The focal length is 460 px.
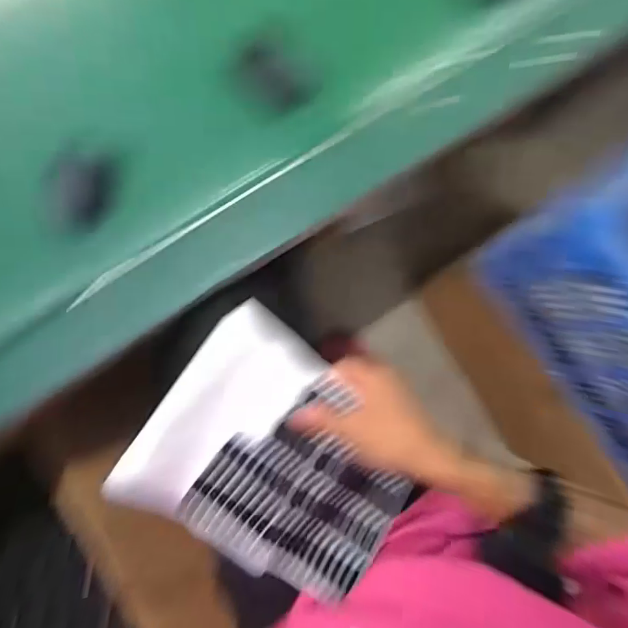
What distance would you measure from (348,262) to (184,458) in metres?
0.869

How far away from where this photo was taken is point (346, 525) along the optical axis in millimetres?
452

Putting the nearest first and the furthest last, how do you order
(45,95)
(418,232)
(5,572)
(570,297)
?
(45,95) → (570,297) → (5,572) → (418,232)

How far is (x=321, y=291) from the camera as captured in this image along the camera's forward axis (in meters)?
1.170

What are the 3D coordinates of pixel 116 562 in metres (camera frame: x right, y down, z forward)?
(-0.297, 0.373, 0.697)

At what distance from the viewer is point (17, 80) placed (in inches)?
19.05

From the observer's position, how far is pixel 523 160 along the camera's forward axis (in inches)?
37.50

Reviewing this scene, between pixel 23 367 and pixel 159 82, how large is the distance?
0.411 metres

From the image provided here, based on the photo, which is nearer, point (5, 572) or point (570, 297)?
point (570, 297)

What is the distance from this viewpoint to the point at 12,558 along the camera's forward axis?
2.634 ft

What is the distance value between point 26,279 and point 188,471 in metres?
0.307

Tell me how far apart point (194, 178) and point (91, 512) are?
51.8cm

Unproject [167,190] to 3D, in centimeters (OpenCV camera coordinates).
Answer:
(-21.7, -18.2, 68.6)

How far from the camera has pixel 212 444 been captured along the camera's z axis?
404 millimetres

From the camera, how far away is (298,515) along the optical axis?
432 millimetres

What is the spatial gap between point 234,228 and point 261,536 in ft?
1.627

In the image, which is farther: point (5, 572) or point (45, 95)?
point (5, 572)

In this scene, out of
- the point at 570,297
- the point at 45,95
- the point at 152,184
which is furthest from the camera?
the point at 152,184

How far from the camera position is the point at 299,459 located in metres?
0.429

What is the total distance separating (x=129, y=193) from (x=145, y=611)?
2.045 feet

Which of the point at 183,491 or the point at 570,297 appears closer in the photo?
the point at 183,491

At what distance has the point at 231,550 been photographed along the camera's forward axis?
42.3 cm

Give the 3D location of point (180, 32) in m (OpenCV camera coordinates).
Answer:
(-0.181, -0.381, 0.627)
